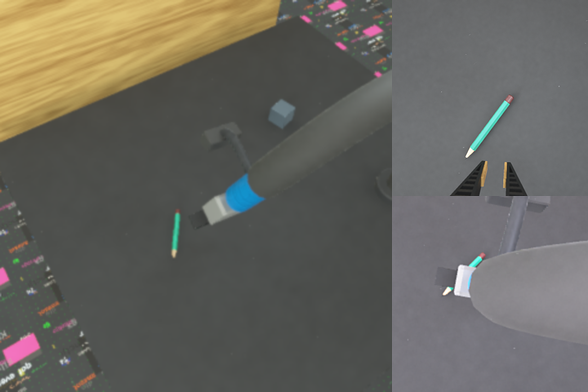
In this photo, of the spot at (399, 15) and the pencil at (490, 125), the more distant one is the spot at (399, 15).
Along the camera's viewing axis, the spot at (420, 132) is 279 millimeters out.
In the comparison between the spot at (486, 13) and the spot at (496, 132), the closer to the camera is the spot at (496, 132).
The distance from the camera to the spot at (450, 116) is 269 millimeters.
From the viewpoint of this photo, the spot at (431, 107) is 282 millimeters away.
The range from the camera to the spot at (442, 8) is 316 millimeters.
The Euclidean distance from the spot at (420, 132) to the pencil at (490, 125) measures 116 millimeters.
